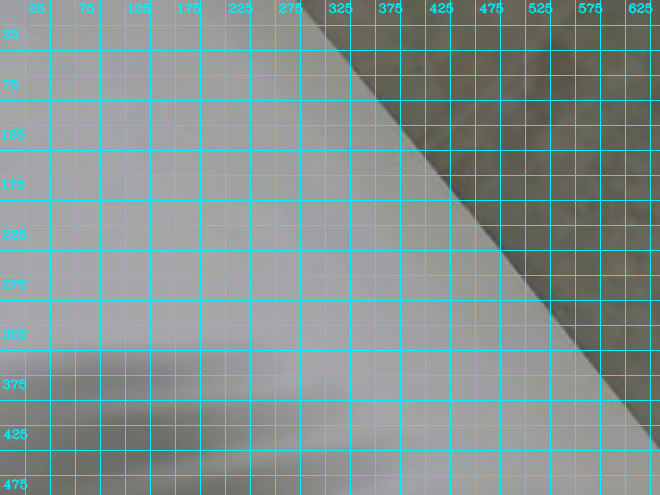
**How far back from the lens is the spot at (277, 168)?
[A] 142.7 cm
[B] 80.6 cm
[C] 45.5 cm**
C

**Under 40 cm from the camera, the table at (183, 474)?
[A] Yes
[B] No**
A

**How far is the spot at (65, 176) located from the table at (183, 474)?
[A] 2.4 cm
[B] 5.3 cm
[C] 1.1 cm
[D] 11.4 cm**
D

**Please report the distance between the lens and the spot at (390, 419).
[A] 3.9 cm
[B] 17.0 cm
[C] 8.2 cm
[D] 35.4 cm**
D

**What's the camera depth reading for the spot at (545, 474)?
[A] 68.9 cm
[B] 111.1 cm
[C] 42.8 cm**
C

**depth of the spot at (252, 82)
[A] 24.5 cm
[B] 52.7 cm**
B

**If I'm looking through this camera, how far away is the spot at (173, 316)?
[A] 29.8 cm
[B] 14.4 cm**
A

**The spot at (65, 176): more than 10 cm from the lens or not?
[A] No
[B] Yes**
B

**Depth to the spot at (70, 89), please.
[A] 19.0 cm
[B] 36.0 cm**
B

